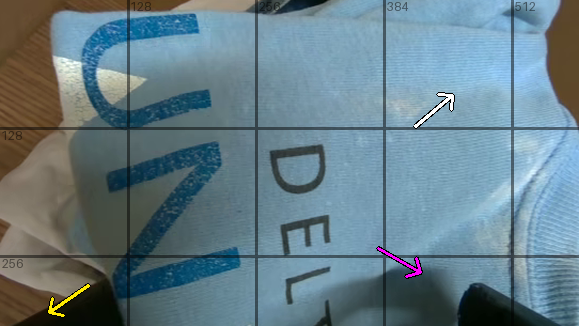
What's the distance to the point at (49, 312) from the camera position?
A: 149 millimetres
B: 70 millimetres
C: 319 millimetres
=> B
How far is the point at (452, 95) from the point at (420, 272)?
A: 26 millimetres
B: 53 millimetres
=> B
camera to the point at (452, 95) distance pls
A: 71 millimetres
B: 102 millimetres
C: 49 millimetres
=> B
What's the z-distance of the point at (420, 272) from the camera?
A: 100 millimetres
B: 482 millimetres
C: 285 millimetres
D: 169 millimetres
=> A
